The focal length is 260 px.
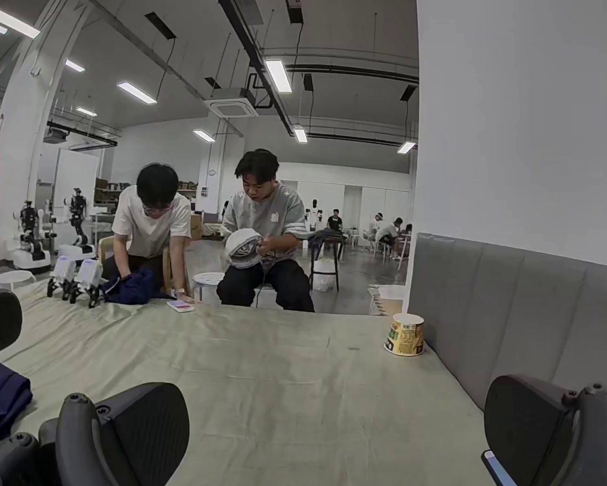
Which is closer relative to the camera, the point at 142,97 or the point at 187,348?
the point at 187,348

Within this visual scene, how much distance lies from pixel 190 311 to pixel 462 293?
95.8 cm

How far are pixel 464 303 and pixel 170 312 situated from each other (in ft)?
3.342

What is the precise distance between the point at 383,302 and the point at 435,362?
2.189 meters

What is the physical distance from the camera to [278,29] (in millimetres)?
4629

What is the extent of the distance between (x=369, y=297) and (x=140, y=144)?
8.844 meters

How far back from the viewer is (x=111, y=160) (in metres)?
7.490

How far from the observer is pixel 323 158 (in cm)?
769.5

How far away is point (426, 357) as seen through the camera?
2.316 ft

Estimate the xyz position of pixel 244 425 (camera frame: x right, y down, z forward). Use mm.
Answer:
(-122, 343, 419)

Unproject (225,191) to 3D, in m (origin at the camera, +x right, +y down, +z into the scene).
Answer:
(-2.420, -1.584, 7.855)

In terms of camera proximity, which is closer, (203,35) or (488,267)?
(488,267)

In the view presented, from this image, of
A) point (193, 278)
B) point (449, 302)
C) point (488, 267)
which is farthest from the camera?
point (193, 278)

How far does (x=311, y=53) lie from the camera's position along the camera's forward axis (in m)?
4.862

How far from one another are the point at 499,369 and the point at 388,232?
6.415 metres

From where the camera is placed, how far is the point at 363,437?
398 millimetres

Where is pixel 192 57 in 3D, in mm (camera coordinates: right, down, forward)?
(-3054, -4824, 5473)

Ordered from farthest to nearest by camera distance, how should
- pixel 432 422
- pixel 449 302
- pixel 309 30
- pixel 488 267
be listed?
pixel 309 30 → pixel 449 302 → pixel 488 267 → pixel 432 422

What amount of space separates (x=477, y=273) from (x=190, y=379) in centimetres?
74.3

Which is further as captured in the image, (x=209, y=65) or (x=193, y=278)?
(x=209, y=65)

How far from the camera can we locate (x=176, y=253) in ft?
4.313

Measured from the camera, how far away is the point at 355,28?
429.9 cm

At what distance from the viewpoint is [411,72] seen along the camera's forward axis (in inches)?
183.65
